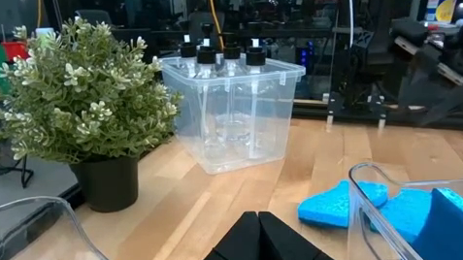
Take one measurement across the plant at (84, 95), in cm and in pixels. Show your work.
True span: about 14.7 cm
Edge pixels: (79, 161), (90, 25)
Apparent span = sqrt((90 - 79)^2 + (161 - 25)^2) = 136 px
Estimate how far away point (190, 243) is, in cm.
34.9
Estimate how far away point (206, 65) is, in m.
0.50
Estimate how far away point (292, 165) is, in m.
0.52
